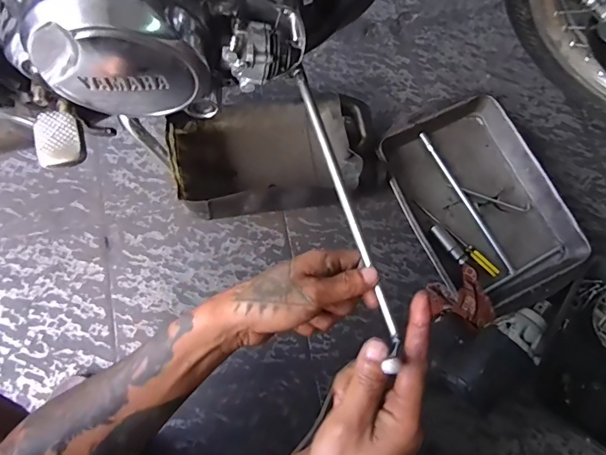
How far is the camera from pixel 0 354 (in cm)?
65.8

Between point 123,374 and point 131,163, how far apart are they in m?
0.487

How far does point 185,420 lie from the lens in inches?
24.97

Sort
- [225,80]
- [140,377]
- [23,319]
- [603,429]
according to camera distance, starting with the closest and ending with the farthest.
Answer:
[140,377] → [225,80] → [603,429] → [23,319]

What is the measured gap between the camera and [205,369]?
1.102 feet

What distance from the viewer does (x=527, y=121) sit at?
75.5 centimetres

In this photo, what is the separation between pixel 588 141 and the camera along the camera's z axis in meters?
0.743

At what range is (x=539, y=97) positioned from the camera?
0.763 metres

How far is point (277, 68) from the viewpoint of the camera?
1.189ft

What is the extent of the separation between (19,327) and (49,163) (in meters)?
0.388

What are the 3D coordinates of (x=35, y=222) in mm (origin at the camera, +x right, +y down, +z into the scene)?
(-438, -8, 708)

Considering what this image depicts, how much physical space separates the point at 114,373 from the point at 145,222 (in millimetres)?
418

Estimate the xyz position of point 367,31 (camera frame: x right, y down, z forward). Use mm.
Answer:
(124, -375, 796)

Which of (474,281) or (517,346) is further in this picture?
(474,281)

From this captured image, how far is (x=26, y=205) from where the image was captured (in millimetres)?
717

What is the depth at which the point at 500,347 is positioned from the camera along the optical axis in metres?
0.432

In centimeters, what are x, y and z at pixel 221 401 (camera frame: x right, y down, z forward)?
(-12.2, 26.2, 64.0)

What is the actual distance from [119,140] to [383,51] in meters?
0.508

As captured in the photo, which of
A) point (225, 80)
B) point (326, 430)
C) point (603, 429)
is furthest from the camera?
point (603, 429)

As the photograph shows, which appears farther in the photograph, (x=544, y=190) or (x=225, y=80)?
(x=544, y=190)

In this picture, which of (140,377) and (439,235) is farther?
(439,235)

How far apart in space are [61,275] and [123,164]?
0.206m

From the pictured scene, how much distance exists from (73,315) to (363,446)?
575mm
